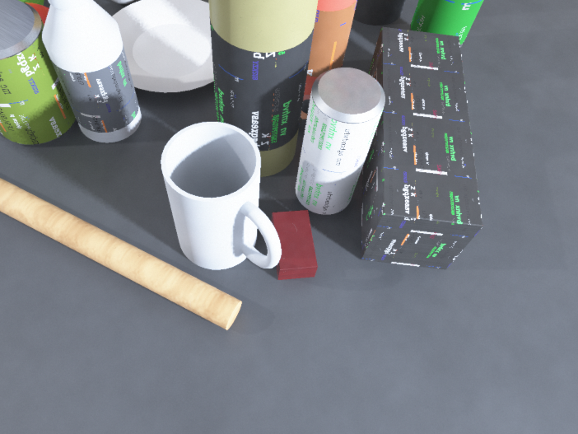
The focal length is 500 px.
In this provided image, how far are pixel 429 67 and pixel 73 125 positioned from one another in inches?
13.43

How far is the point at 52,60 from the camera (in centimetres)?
39.9

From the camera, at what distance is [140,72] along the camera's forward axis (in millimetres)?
514

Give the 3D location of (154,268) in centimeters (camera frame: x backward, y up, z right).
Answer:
(-38.8, -4.0, -10.5)

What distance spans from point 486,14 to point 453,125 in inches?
11.45

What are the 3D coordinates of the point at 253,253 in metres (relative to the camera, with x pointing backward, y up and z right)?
(-0.396, -0.029, -0.029)

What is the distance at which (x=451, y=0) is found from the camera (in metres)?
0.473

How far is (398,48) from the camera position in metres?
0.457

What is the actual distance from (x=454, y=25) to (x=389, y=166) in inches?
8.05

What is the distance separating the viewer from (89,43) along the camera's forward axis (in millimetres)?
383

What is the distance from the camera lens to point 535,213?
0.474 m

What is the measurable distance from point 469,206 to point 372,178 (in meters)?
0.085

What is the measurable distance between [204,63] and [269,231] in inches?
10.69

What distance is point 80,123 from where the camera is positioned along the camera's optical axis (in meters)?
0.461

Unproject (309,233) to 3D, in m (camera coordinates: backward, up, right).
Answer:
(-0.419, -0.014, 0.017)

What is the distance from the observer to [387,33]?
0.466 meters

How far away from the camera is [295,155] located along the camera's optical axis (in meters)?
0.486
